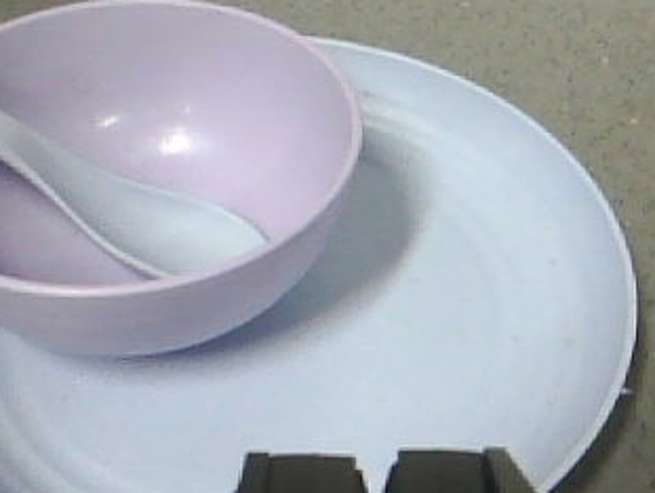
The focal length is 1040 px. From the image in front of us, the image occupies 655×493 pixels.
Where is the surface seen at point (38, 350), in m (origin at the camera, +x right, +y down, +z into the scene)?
(-0.084, 0.030, 0.308)

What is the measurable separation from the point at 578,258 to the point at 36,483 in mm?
173

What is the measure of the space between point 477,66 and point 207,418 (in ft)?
0.684

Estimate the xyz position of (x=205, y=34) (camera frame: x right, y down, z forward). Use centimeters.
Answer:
(-4.0, -7.0, 34.8)

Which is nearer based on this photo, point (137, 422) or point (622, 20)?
point (137, 422)

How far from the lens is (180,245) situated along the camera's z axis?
33.2cm

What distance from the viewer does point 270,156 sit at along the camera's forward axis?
34.6cm

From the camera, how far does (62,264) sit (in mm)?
325

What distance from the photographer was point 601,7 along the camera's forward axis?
469 mm

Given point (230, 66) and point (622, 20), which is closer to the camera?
point (230, 66)

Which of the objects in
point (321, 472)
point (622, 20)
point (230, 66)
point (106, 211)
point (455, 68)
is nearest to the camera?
point (321, 472)

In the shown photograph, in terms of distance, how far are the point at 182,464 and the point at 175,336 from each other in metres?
0.038

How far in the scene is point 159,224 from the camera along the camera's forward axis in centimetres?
33.4

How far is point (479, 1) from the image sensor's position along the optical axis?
47.1cm

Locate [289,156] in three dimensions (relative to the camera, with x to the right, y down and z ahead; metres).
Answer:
(-0.012, -0.029, 0.339)

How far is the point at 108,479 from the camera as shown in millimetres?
279

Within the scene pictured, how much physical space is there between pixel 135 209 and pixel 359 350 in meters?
0.083

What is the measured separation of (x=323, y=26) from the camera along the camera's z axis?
453 millimetres

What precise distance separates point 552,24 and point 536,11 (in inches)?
0.49

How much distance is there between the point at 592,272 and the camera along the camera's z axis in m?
0.319

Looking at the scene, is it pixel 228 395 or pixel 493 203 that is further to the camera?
pixel 493 203

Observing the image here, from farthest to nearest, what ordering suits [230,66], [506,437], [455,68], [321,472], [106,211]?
[455,68] → [230,66] → [106,211] → [506,437] → [321,472]

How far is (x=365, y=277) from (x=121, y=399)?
87 mm
